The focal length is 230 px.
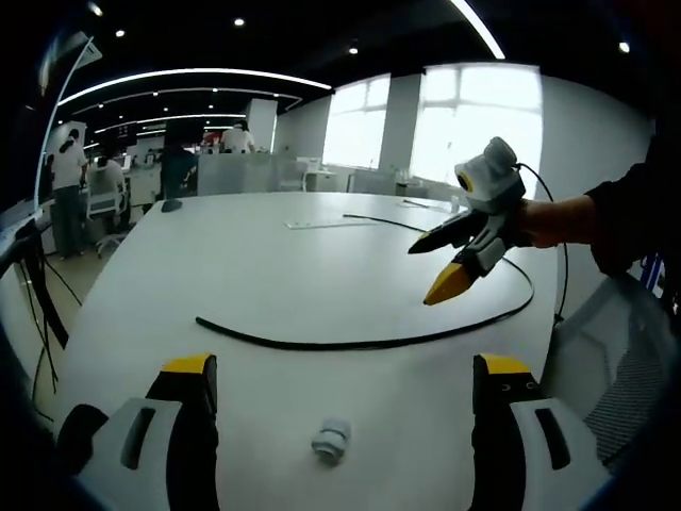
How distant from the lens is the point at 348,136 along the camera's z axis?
13.281 ft

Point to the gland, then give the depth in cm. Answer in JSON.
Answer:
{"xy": [330, 438], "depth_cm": 11.4}

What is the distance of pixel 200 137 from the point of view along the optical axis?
2547 millimetres

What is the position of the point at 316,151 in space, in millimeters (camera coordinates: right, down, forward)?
(-662, -2529, 4939)

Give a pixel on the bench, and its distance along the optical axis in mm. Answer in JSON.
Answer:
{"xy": [319, 257], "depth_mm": 424}

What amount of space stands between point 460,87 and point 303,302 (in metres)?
3.292

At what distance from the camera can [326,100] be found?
14.260 ft

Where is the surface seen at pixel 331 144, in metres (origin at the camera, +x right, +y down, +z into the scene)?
(-0.283, -2.500, 4.525)

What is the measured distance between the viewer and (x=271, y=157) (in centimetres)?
108.4

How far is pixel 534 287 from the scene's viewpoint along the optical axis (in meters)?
0.409

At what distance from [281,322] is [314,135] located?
5611 millimetres

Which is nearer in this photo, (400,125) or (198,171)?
(198,171)

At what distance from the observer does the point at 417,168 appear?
297.0cm

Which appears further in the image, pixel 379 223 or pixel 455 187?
pixel 455 187

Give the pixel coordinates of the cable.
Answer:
[350,346]

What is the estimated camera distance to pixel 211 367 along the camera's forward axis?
8.6 cm

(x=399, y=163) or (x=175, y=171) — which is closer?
(x=175, y=171)

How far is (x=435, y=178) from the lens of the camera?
2.746 metres

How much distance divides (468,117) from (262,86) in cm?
499.8

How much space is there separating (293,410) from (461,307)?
0.284 metres
